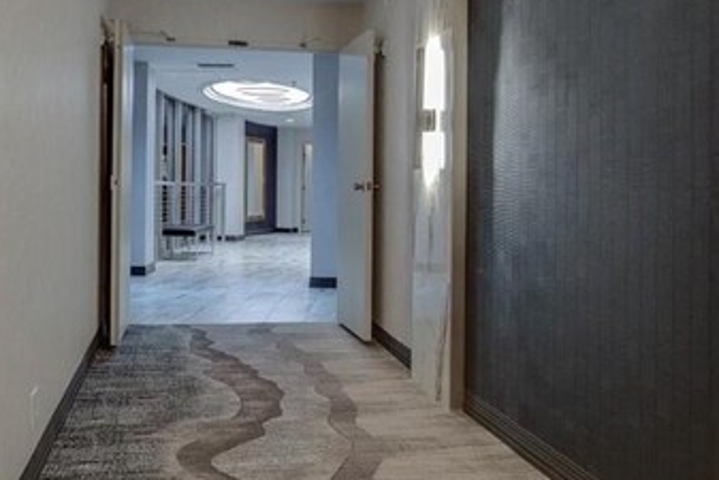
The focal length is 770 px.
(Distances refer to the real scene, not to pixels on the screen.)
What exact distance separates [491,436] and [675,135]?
5.80 feet

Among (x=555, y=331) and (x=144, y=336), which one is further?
(x=144, y=336)

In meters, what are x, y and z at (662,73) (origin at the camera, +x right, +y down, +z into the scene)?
(0.90, -0.50, 2.33)

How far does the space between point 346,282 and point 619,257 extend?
3551mm

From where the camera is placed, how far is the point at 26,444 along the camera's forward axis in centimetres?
267

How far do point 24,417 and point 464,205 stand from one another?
2265mm

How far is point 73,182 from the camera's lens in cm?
383

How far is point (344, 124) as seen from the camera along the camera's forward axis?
606 centimetres

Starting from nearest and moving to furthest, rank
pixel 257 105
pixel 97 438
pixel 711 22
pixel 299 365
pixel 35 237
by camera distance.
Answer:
pixel 711 22 < pixel 35 237 < pixel 97 438 < pixel 299 365 < pixel 257 105

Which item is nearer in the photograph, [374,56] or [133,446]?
[133,446]

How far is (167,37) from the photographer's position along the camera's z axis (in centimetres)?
604

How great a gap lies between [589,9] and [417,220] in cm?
194

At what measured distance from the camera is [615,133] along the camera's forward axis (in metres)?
2.58

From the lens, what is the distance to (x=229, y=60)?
8.96m

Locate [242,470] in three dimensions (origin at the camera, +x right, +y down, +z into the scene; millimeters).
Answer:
(-459, 888, 2992)

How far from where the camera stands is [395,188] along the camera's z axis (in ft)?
17.1

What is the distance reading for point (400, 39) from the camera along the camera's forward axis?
510 centimetres

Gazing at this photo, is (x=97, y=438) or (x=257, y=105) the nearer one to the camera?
(x=97, y=438)

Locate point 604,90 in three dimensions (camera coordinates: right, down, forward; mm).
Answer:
(831, -512, 2640)

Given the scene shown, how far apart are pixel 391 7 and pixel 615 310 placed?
10.9ft

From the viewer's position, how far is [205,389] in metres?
4.15

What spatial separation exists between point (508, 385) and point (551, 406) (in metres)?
0.40

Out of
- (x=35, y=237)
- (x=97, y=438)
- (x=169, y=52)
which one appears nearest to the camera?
(x=35, y=237)
